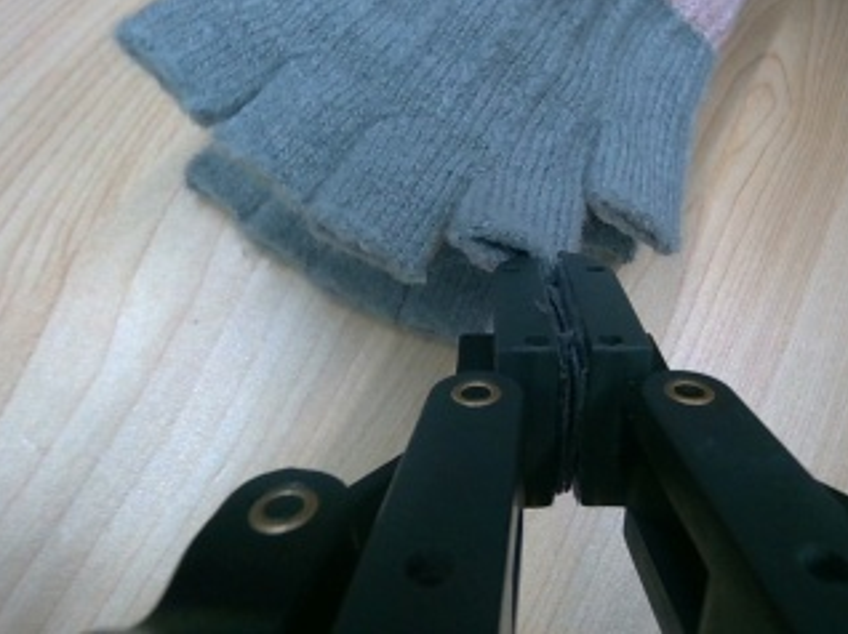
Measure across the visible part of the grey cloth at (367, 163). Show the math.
Actual span ≈ 12.5 cm
Edge pixels: (193, 163), (686, 163)
Span in pixels = 686 - 193 = 493 px
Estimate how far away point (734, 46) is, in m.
0.19
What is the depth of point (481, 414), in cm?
7.2
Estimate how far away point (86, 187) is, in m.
0.15
